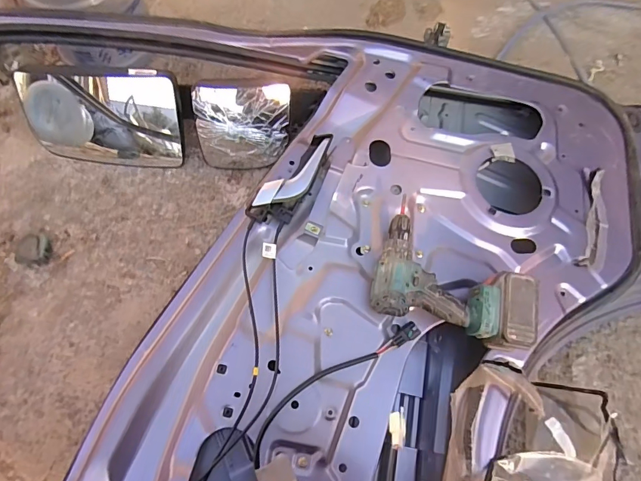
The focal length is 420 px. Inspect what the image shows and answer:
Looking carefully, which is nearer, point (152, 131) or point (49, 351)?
point (49, 351)

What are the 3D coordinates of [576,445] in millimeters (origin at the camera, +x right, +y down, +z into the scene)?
(422, 338, 706)

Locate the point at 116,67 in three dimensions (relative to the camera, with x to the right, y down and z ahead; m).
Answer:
(-0.530, -0.450, 1.091)

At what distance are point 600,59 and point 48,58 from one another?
1503mm

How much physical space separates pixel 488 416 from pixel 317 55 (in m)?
0.747

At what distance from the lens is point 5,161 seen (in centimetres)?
99.4

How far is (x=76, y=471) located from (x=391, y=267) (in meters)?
0.531

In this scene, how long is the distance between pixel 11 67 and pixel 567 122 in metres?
1.196

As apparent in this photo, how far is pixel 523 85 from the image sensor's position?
0.880 m

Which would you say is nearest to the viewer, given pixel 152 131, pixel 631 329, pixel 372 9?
pixel 631 329

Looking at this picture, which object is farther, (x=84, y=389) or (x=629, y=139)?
(x=629, y=139)

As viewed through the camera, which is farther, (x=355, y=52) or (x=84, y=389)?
(x=355, y=52)

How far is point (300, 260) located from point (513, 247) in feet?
1.231

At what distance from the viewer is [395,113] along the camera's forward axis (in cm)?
81.5

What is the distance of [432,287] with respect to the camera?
2.124ft

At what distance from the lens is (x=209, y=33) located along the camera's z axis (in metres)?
0.915

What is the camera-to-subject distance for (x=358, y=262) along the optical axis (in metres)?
0.713

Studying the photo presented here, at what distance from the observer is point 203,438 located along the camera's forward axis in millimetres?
582

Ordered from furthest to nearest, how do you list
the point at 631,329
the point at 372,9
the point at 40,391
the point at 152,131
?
the point at 152,131 > the point at 372,9 > the point at 631,329 > the point at 40,391

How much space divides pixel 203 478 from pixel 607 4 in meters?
1.625

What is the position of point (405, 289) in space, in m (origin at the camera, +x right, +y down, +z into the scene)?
(0.128, 0.074, 0.640)

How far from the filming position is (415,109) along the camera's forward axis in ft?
2.717

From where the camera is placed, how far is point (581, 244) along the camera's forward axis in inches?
29.75
